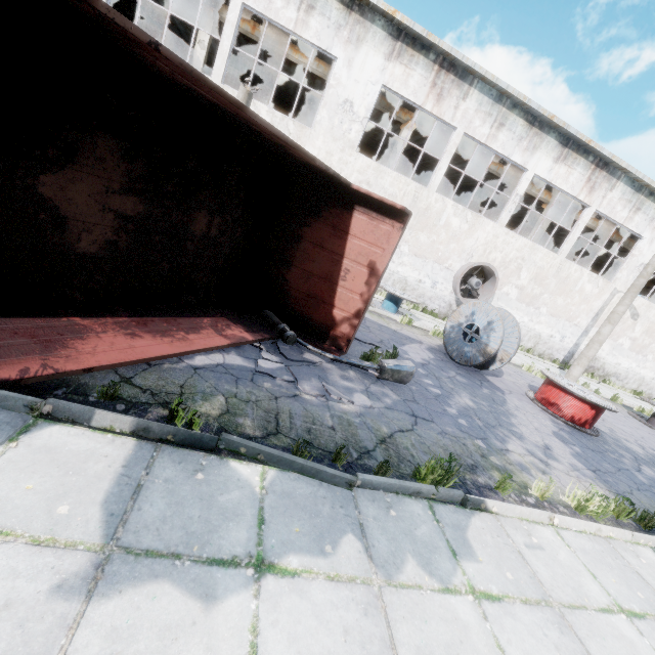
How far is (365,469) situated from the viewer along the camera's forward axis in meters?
3.92

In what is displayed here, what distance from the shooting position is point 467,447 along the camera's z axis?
5.46 m

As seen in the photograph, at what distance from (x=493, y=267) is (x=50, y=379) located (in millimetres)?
17174

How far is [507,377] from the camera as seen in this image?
11492 mm

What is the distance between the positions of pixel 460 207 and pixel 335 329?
11.9m

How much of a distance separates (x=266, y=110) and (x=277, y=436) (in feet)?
44.3

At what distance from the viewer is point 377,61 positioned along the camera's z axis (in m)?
12.8

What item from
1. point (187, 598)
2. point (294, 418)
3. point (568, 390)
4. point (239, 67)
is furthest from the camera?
point (239, 67)

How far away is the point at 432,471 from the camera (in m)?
4.11

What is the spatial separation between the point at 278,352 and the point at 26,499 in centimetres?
392

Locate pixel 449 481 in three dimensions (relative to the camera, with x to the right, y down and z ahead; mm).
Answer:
(1532, 1929, 4102)

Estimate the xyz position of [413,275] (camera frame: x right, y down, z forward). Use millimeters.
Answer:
(4308, -2574, 16312)

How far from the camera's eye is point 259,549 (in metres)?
2.54

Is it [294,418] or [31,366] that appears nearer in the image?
[31,366]

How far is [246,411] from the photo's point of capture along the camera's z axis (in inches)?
157

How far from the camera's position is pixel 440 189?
1291 inches

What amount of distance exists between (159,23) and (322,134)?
2042 centimetres

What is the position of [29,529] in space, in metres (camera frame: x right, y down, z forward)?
(-1.89, 1.28, 2.07)

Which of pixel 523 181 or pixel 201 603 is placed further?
pixel 523 181

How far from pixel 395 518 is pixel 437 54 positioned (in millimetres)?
16451

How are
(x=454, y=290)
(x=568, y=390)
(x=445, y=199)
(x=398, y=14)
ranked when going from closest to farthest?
1. (x=568, y=390)
2. (x=398, y=14)
3. (x=445, y=199)
4. (x=454, y=290)

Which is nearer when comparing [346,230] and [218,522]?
[218,522]

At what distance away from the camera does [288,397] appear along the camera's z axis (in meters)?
4.66
